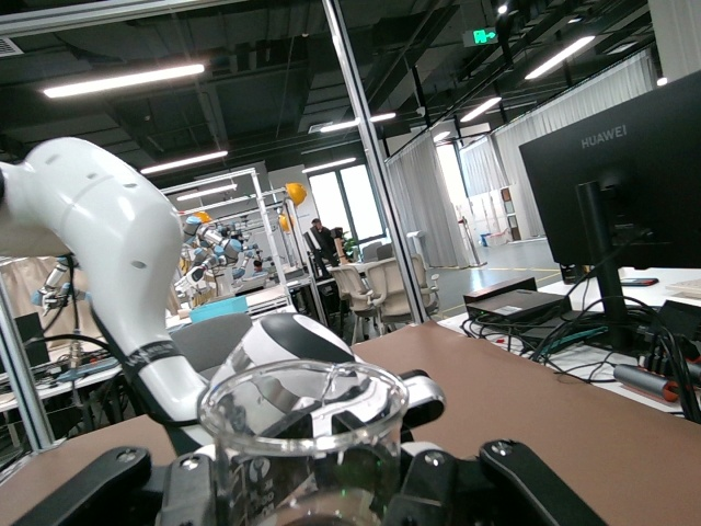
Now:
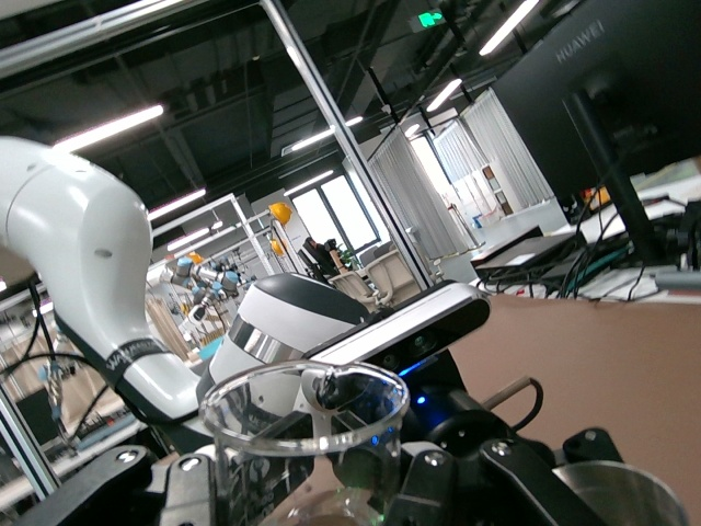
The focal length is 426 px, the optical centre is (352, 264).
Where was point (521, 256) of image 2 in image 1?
[510, 307]
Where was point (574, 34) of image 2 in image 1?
[601, 129]
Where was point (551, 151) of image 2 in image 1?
[558, 221]
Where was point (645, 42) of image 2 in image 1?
[658, 158]
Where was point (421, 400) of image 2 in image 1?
hidden
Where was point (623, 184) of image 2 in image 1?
[611, 276]
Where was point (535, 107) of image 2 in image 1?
[553, 178]
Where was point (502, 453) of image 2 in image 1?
on the gripper
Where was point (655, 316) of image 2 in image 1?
[603, 405]
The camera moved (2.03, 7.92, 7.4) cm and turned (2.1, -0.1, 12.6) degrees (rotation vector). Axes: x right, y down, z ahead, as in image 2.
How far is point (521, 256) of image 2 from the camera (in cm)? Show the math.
In image 1: (510, 307)
Lens distortion: small
Corrected for the turn = (510, 307) rotated by (-2.1, 0.1, -12.6) degrees = (519, 287)
Parallax in y = 287 - 256 = 31 px
Pixels from centre = 287 - 264 = 23 px
Depth = (focal length · move down - pixels from centre · move ahead) / parallax = (426 · 7.92 - 23 · 7.4) / 31 = (3373.92 - 170.2) / 31 = 3203.72 / 31 = 103.3 cm
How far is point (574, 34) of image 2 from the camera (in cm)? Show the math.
In image 1: (601, 129)
Lens distortion: small
Corrected for the turn = (601, 129) rotated by (-2.1, 0.1, -12.6) degrees = (565, 95)
Parallax in y = 95 - 34 = 61 px
Pixels from centre = 95 - 264 = -169 px
Depth = (focal length · move down - pixels from centre · move ahead) / parallax = (426 · 7.92 - (-169) · 7.4) / 61 = (3373.92 - (-1250.6)) / 61 = 4624.52 / 61 = 75.8 cm
